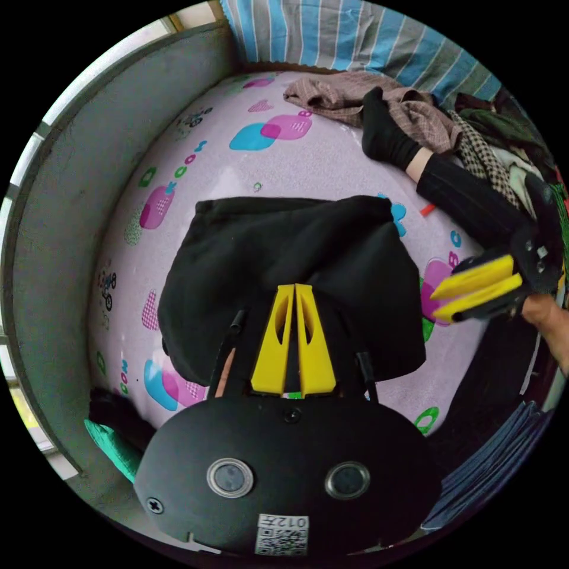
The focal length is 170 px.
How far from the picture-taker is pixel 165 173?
37.1 cm

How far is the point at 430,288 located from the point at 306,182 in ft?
1.150

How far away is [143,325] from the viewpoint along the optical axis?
34.3 cm

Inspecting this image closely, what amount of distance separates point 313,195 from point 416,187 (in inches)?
10.71

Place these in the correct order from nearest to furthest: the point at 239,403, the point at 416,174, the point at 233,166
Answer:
the point at 239,403
the point at 416,174
the point at 233,166

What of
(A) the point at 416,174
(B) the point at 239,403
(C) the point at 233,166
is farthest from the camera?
(C) the point at 233,166

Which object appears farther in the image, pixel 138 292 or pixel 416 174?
pixel 138 292

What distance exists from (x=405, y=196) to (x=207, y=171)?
1.642 feet

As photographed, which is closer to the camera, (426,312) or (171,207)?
(426,312)

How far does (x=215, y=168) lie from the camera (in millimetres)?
346

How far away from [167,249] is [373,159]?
0.557 metres

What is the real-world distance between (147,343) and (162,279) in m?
0.180

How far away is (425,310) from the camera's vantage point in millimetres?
275

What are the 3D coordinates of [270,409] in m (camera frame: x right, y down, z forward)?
(-0.005, 0.041, 0.048)

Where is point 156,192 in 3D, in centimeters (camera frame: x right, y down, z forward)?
(-40.0, -29.6, 36.7)

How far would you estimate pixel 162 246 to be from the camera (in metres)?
0.347

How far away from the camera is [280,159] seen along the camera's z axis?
1.076 feet

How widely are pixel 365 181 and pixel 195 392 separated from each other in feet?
2.055

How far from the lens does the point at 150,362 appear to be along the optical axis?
0.335 meters

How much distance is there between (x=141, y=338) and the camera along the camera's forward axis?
342mm

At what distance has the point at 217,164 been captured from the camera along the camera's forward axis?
13.63 inches

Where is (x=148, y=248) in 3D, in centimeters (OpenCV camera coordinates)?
(-37.5, -11.1, 35.4)
